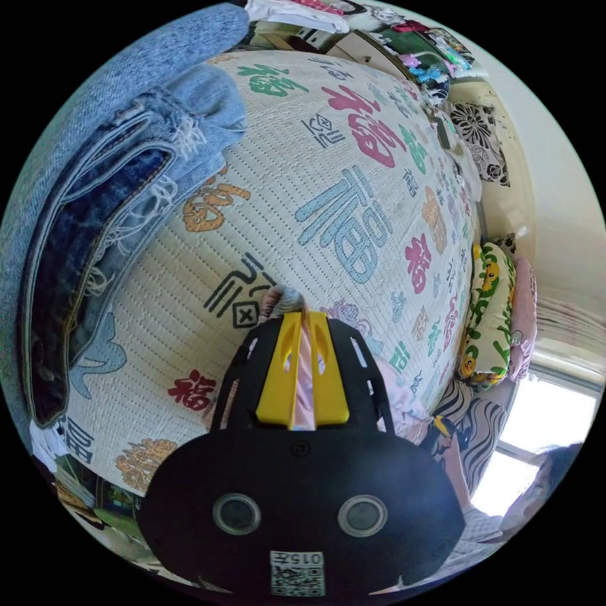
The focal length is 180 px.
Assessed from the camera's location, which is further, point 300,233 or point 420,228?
point 420,228

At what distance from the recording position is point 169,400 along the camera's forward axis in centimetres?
15.3

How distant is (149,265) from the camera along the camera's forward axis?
129 millimetres

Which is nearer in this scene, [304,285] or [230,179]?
[230,179]

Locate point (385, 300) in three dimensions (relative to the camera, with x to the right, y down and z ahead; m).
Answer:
(0.150, -0.015, 0.311)

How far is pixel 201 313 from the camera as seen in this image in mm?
162

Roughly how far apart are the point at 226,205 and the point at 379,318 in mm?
293

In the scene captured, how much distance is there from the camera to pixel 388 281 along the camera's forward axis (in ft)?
1.011

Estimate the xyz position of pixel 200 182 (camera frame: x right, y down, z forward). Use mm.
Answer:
(-92, -111, 116)

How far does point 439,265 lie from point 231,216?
22.22 inches

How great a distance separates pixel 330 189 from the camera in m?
0.213

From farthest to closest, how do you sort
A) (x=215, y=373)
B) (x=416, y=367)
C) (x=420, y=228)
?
(x=416, y=367) > (x=420, y=228) > (x=215, y=373)

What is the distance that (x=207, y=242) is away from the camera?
153 millimetres

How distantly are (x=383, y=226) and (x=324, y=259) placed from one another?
0.153 m

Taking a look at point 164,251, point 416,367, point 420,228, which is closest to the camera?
point 164,251

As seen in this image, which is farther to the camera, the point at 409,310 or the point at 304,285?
the point at 409,310

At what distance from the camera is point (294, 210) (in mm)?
193

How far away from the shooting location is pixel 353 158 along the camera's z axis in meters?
0.227

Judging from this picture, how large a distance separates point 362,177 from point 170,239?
29.3cm

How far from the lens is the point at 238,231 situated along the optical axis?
0.166 meters

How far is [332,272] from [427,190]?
18.63 inches

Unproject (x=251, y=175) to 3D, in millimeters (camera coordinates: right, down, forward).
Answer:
(-59, -148, 159)

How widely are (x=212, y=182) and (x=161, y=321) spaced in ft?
0.497
